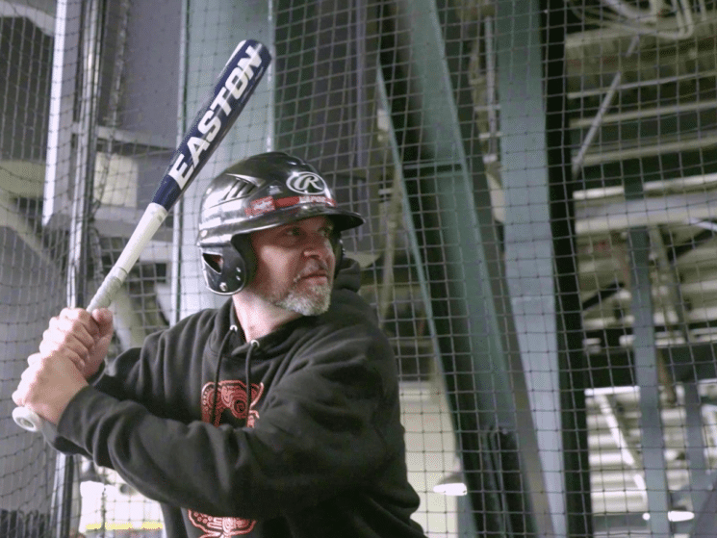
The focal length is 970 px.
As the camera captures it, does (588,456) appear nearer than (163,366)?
No

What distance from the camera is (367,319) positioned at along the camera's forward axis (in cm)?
215

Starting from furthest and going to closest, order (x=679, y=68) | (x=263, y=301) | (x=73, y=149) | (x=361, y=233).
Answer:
(x=679, y=68)
(x=361, y=233)
(x=73, y=149)
(x=263, y=301)

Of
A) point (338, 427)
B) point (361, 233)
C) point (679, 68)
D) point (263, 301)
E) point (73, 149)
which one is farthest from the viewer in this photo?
point (679, 68)

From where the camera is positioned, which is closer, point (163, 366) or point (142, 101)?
point (163, 366)

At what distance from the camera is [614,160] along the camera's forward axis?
7.30m

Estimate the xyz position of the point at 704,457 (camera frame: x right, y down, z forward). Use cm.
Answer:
(459, 250, 1297)

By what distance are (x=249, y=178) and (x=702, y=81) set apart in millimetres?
5884

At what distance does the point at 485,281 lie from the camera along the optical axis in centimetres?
453

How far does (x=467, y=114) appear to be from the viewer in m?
4.62

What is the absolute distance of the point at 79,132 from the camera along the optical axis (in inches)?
163

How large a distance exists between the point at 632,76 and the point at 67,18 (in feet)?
15.0

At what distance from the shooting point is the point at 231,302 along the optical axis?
2.36 m

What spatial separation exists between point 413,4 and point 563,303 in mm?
2041

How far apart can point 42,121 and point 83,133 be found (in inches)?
33.5

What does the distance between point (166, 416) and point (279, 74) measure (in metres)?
2.29

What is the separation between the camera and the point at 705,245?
398 inches

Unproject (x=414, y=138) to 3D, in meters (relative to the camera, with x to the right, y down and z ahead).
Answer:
(0.27, -0.62, 4.64)

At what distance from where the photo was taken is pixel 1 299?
458 cm

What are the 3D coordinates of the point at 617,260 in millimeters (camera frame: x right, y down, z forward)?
(2472, -83, 9336)

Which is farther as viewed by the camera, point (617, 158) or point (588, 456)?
point (617, 158)

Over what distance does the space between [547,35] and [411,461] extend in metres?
8.23

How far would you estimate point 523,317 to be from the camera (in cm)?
462
